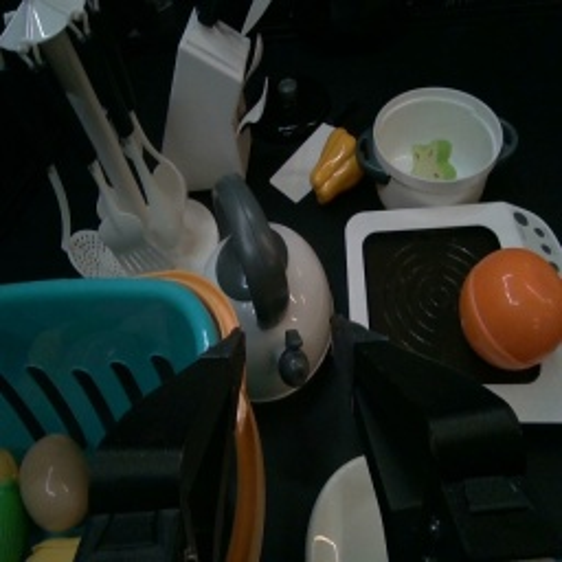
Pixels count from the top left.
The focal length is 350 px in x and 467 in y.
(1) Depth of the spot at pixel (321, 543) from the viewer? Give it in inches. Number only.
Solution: 9.2
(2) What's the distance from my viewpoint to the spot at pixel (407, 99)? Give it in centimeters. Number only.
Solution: 40.0
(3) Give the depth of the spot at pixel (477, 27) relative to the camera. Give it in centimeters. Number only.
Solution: 57.6
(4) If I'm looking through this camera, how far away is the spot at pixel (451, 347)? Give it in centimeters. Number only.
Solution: 26.6
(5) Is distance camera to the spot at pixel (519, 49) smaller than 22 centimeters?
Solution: no
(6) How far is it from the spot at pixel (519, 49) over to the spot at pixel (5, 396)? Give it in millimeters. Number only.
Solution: 716
